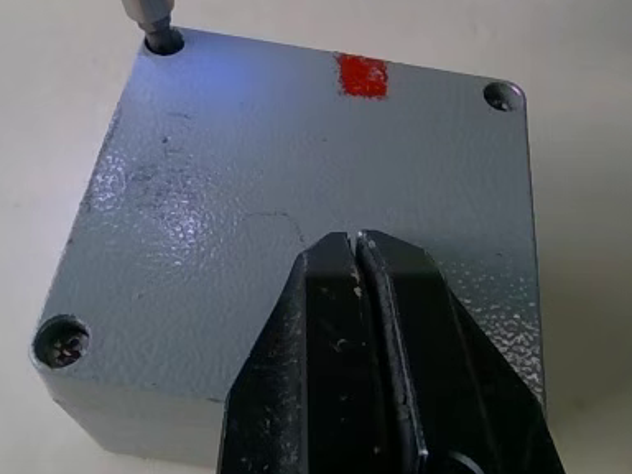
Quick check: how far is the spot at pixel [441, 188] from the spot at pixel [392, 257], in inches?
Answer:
1.2 inches.
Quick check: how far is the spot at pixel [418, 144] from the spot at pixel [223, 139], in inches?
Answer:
1.4 inches.
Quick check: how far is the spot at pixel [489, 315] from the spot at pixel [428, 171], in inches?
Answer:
1.1 inches.
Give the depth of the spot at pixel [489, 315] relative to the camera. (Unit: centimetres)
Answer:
10.4 centimetres.
